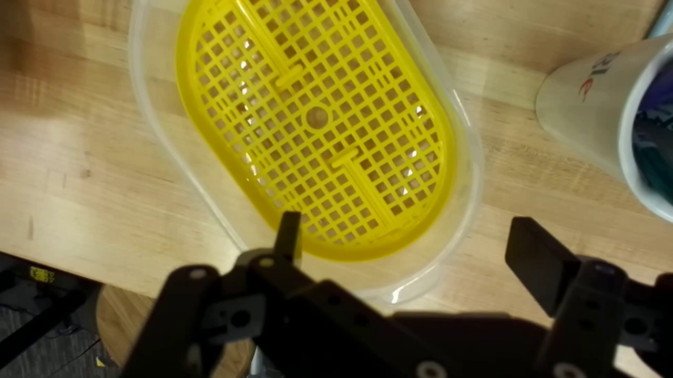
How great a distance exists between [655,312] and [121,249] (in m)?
0.388

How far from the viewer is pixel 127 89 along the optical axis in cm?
31.7

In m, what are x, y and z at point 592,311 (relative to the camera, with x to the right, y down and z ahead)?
(0.060, 0.028, 0.091)

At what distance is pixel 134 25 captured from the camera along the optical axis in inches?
11.81

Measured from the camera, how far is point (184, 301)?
3.76 inches

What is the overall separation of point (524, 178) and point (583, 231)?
6.5 centimetres

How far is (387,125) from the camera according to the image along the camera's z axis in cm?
28.3

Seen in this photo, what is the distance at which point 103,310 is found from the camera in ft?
2.576

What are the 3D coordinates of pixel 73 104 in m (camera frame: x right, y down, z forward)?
(-0.223, -0.072, 0.326)

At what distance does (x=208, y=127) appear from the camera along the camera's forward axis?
12.00 inches

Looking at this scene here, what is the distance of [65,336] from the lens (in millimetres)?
1526

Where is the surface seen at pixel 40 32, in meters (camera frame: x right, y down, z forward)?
(-0.240, -0.127, 0.312)

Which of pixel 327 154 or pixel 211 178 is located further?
pixel 211 178

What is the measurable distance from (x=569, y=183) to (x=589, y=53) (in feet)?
0.307

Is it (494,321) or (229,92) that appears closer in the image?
(494,321)

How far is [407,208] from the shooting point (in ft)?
0.976

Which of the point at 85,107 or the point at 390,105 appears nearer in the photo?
the point at 390,105

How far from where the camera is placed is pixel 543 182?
0.295 metres

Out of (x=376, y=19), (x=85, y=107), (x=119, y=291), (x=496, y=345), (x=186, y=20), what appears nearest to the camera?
(x=496, y=345)

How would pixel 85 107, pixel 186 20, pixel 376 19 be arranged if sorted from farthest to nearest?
pixel 85 107, pixel 186 20, pixel 376 19

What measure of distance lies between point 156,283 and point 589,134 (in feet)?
1.204

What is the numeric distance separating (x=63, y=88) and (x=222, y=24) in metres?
0.153

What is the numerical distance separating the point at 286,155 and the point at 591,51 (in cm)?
22.9
